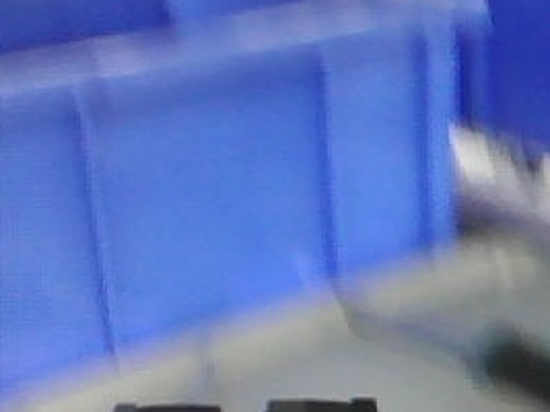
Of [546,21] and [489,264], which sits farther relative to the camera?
[546,21]

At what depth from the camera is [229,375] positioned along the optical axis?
0.519 metres

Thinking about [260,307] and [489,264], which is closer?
[260,307]

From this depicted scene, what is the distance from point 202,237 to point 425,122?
14.7cm

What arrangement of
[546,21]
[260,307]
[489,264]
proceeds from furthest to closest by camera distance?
1. [546,21]
2. [489,264]
3. [260,307]

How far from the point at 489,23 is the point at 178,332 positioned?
410 mm

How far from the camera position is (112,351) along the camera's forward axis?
51.6 centimetres

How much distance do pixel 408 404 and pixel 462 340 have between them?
7.0cm

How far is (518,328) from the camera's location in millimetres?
540

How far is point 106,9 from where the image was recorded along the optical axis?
92.6 cm

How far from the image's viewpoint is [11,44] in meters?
0.891

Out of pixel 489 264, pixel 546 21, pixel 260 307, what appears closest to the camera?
pixel 260 307

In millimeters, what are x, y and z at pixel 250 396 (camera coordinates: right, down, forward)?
(-12, 93, 496)

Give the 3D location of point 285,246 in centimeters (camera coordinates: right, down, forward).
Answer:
(0.6, 2.2, 55.5)

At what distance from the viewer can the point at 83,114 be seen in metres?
0.472

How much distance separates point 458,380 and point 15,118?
0.800 feet

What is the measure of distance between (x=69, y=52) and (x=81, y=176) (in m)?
0.455

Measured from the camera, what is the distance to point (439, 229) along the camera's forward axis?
0.606 meters

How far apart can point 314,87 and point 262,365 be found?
0.148 m

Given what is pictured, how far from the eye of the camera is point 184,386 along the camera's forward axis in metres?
0.511

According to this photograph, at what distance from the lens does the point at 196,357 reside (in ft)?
1.720

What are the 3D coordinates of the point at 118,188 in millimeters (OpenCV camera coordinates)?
(-77, -8, 495)
